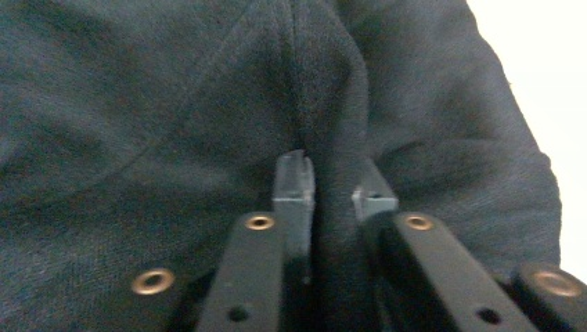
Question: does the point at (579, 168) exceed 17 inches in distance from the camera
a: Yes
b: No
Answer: b

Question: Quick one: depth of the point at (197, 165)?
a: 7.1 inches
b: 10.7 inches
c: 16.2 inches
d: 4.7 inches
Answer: d

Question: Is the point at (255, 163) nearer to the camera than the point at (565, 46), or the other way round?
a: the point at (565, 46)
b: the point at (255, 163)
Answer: b

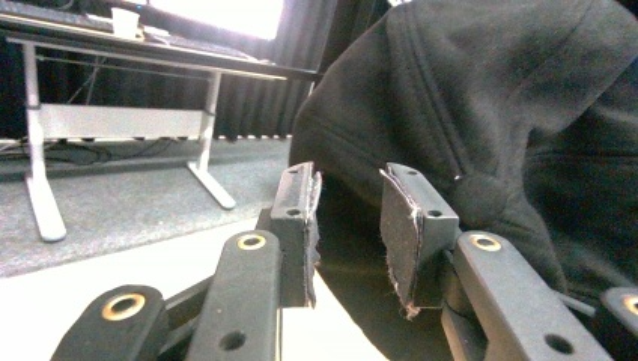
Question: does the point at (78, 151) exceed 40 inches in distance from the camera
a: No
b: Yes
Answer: b

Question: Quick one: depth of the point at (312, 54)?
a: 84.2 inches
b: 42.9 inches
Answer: a

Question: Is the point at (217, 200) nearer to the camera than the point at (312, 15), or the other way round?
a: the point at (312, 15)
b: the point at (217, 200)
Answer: b

